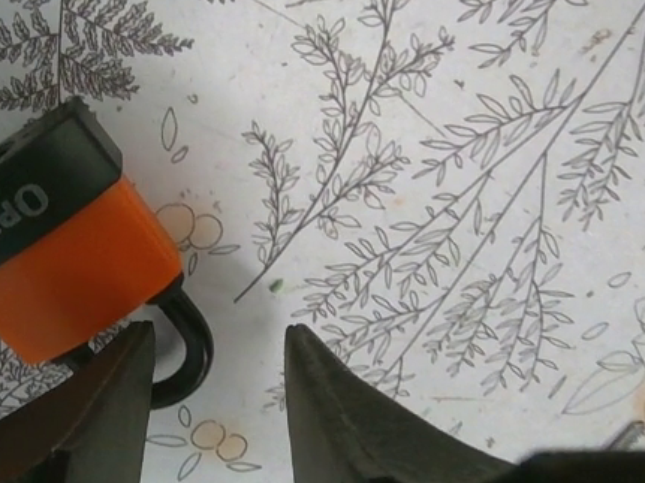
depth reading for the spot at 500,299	175 millimetres.
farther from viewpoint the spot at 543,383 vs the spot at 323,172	The spot at 543,383.
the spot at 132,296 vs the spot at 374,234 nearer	The spot at 132,296.
